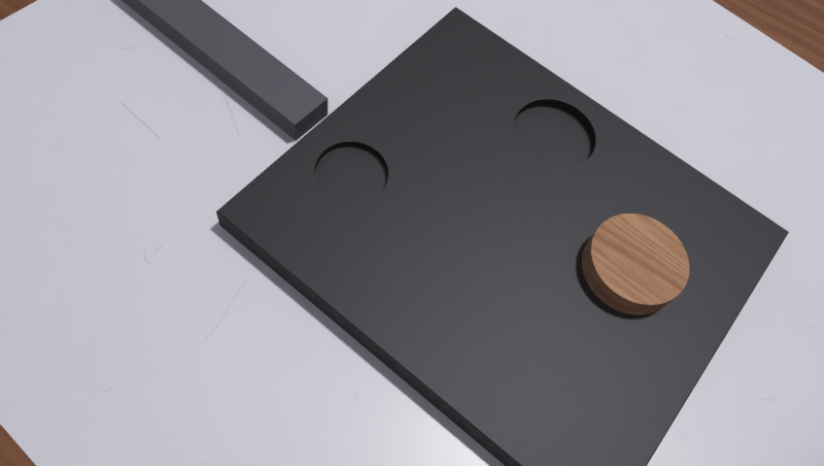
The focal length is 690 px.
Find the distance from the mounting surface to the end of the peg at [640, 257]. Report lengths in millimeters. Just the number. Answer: 10
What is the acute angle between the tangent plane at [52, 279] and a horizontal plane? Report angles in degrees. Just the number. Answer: 0
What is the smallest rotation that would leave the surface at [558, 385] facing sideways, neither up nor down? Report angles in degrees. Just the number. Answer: 90
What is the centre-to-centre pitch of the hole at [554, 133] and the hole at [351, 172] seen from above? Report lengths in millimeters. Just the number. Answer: 86
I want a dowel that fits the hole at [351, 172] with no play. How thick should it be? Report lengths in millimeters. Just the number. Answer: 28
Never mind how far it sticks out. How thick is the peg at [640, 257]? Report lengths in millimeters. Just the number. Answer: 37
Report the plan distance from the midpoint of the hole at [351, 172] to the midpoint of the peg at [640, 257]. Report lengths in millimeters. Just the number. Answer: 111
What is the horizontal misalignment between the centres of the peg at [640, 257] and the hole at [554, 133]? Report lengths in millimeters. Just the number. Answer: 65
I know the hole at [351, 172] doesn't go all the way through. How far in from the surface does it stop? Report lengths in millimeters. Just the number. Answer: 3
